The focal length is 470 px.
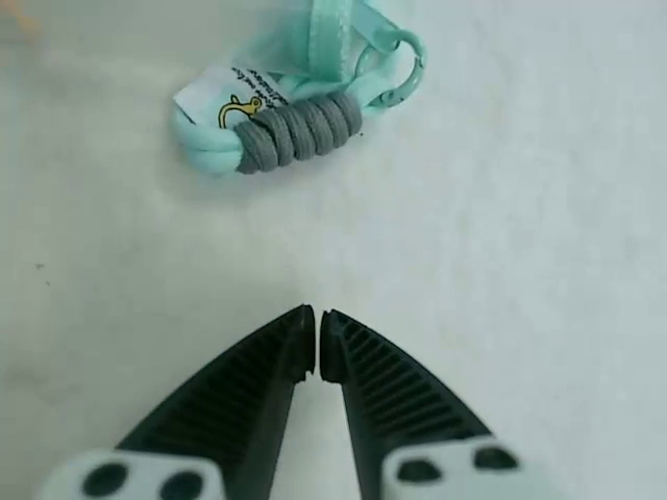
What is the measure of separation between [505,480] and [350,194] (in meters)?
0.127

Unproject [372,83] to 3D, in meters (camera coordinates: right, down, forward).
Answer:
(0.011, -0.062, 0.175)

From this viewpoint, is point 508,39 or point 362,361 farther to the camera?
point 508,39

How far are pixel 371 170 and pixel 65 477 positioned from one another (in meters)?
0.144

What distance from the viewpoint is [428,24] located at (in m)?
0.199

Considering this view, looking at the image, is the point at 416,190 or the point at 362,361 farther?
the point at 416,190

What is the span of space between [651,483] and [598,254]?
0.095 meters

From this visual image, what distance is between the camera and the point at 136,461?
0.077 m

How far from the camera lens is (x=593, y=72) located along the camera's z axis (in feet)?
0.660

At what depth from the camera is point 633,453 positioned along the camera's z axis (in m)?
0.190

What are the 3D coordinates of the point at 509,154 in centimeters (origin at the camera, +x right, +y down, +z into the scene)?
(6.9, -4.0, 19.7)

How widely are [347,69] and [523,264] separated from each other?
0.343 feet

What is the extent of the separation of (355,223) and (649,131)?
0.133m

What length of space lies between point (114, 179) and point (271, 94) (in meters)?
0.063

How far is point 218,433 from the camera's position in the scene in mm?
90

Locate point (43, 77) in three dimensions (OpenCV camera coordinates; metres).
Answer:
(-0.106, -0.061, 0.165)

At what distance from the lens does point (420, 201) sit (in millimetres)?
191

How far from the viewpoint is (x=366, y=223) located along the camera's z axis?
7.31 inches

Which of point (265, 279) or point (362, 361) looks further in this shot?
point (265, 279)

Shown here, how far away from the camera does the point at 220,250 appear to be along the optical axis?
0.173m

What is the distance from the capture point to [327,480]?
0.558 feet
